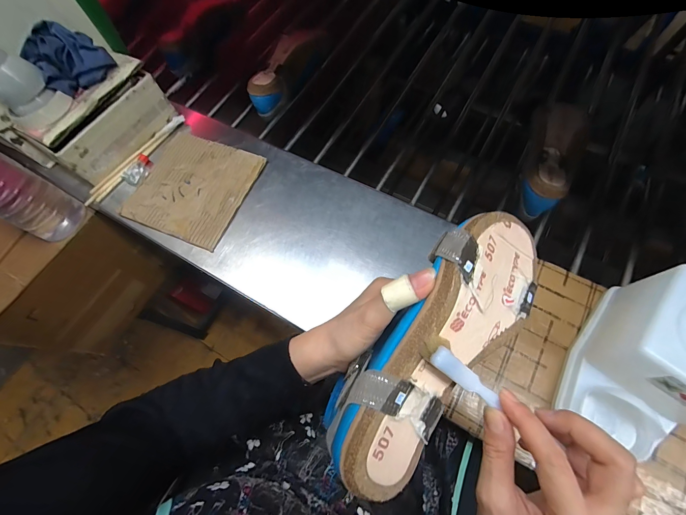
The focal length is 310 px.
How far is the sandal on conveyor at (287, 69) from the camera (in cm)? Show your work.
Endpoints: (323, 31), (259, 116)
Real span ≈ 21.6 cm
Span in the image = √((323 − 259)² + (116 − 31)²) = 106 px
Depth = focal length × real span / span in the image = 310 × 21.6 / 106 = 63.2 cm
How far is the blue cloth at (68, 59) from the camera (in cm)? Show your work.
Endpoints: (33, 26), (105, 80)
Real span ≈ 13.3 cm
Span in the image = √((105 − 33)² + (80 − 26)²) = 90 px
Depth = focal length × real span / span in the image = 310 × 13.3 / 90 = 45.8 cm
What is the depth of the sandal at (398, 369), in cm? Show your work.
Endpoints: (523, 224), (340, 478)
Real span ≈ 23.5 cm
Span in the image = √((523 − 340)² + (478 − 224)²) = 313 px
Depth = focal length × real span / span in the image = 310 × 23.5 / 313 = 23.3 cm
